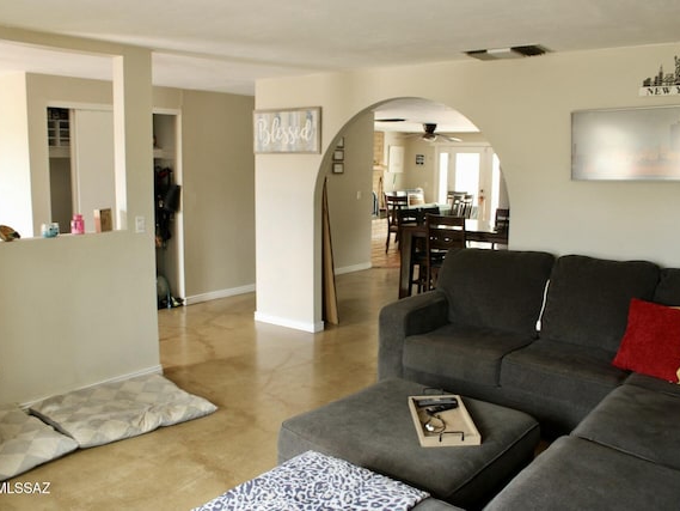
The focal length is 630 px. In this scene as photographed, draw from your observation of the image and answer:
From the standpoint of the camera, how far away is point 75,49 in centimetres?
384

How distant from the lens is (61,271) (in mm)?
3869

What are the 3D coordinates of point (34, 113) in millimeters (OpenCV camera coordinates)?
(-2623, -1220, 5353)

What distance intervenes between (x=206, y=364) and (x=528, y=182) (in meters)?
2.66

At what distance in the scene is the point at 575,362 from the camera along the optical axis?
11.0ft

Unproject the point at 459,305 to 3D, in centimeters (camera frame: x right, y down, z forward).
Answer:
(79, 33, 417)

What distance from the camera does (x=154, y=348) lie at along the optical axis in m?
4.45

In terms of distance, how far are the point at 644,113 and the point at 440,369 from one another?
1.93m

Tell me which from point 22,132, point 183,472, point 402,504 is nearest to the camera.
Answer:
point 402,504

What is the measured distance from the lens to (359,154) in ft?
28.6

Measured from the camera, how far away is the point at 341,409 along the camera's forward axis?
110 inches

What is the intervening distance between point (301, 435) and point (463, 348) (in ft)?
4.49

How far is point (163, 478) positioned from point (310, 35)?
2475mm

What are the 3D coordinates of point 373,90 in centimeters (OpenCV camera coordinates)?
(26, -130, 497)

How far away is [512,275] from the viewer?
4016mm

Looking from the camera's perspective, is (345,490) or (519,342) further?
(519,342)

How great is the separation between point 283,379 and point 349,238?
440 cm

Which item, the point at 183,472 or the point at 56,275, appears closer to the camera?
the point at 183,472

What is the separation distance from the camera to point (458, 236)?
591 cm

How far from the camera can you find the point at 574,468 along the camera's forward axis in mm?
2197

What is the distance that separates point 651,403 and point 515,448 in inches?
26.7

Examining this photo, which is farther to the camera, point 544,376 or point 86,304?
point 86,304

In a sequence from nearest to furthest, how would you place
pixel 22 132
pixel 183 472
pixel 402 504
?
1. pixel 402 504
2. pixel 183 472
3. pixel 22 132
